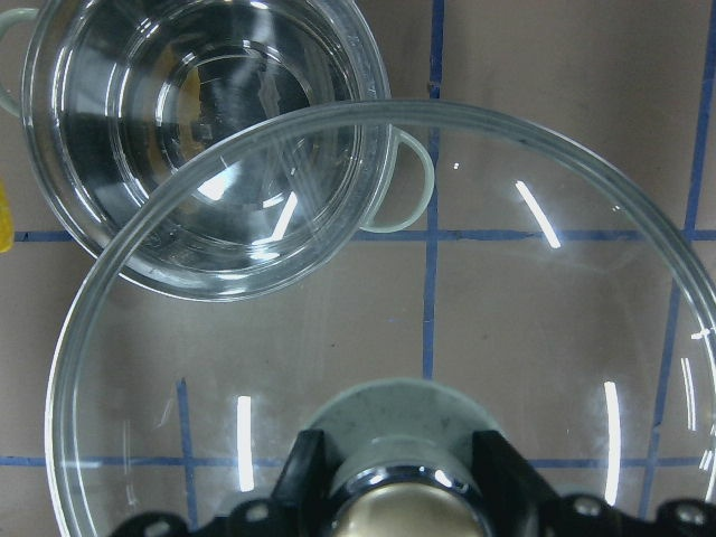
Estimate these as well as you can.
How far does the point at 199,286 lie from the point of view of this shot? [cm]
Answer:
From where the picture was taken, the point at 199,286 is about 37.5 cm away.
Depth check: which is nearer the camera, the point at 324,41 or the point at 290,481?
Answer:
Between the point at 290,481 and the point at 324,41, the nearer to the camera turns out to be the point at 290,481.
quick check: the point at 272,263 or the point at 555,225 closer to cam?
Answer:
The point at 272,263 and the point at 555,225 differ in depth, and the closer of them is the point at 272,263.
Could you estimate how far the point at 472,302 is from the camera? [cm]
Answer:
The distance between the lens and the point at 472,302 is 49.8 cm.
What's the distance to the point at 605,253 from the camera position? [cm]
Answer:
The depth of the point at 605,253 is 48.6 cm.
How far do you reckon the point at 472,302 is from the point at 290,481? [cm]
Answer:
From the point at 472,302 to the point at 290,481 it is 39.4 cm.
